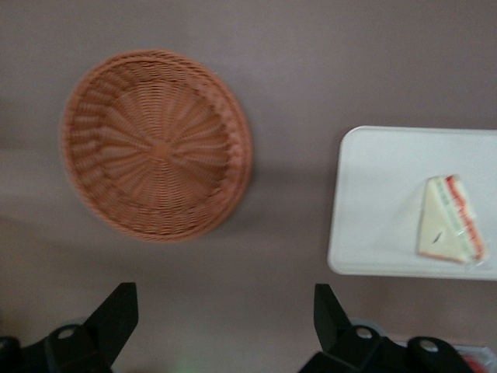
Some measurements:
Ignore everything else; how wide is the wedge? A rough figure will do. Use a full sentence.
The wedge has a width of 4 inches.

If you stretched a string from the cream tray @ (373, 202) straight to the wedge @ (450, 219), how long would it be? A rough figure will do. Use a full sentence.
The estimated distance from the wedge to the cream tray is 6 inches.

